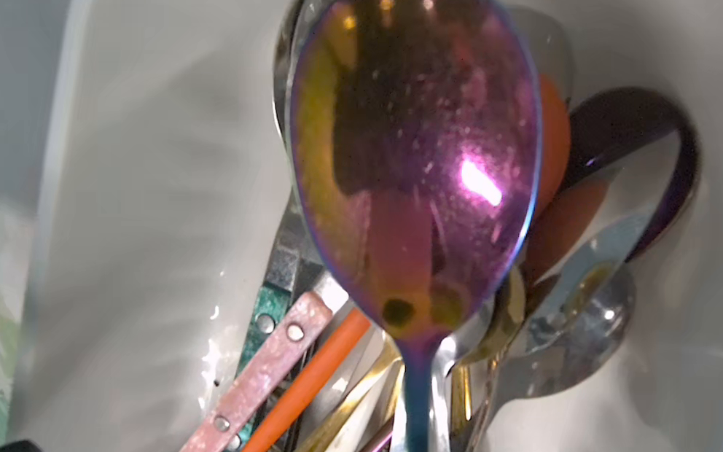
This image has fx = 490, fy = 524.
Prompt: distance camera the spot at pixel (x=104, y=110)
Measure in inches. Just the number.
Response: 5.3

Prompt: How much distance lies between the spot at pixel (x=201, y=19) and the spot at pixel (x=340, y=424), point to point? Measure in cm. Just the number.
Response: 12.2

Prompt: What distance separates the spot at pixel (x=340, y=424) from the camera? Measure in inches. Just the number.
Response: 6.4

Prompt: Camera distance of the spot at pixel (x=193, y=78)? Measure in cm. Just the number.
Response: 15.0

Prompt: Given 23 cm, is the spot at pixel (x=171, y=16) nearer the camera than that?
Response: yes

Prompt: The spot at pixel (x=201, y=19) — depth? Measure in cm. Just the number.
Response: 14.0

